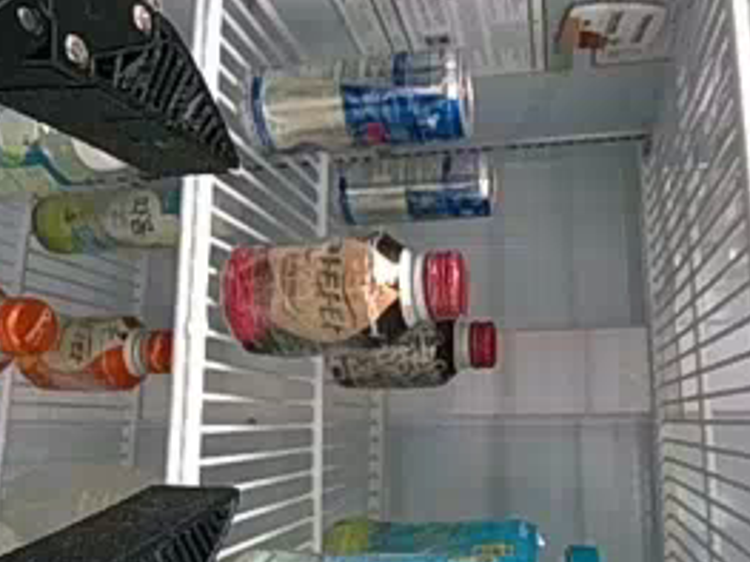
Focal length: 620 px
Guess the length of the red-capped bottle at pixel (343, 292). approx. 12.9 cm
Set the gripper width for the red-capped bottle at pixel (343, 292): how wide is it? approx. 5.4 cm
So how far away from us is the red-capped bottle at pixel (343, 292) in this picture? approx. 31.7 cm
